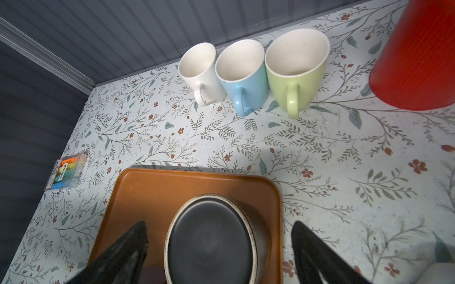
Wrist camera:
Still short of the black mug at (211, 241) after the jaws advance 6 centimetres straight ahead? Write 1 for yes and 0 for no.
0
